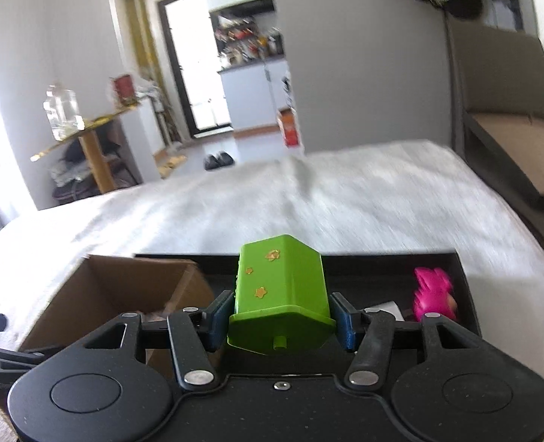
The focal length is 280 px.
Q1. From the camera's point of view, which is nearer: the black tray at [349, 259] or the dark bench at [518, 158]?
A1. The black tray

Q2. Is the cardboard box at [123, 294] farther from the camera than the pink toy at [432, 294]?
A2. Yes

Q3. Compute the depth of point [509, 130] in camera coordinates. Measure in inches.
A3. 17.0 inches

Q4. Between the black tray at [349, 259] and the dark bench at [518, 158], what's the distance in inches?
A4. 16.1 inches

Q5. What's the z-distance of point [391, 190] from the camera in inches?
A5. 16.0 inches

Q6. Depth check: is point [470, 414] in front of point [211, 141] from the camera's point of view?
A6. Yes

